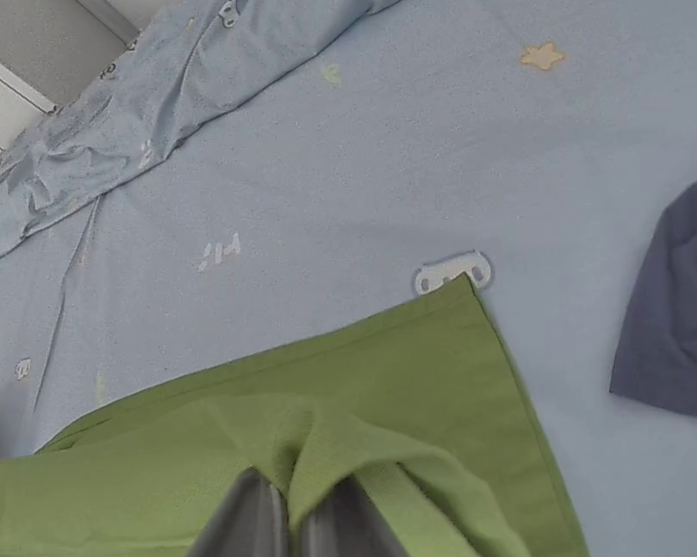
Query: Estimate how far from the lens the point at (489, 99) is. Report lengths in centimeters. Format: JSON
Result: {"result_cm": 32.9}
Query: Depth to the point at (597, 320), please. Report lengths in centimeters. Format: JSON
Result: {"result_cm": 23.1}
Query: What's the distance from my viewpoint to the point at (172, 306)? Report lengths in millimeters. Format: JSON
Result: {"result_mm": 421}
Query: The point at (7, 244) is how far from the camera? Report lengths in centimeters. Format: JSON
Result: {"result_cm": 79.0}
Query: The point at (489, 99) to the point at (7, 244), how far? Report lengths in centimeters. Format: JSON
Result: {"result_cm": 96.2}
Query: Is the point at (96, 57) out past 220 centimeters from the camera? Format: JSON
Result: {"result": false}
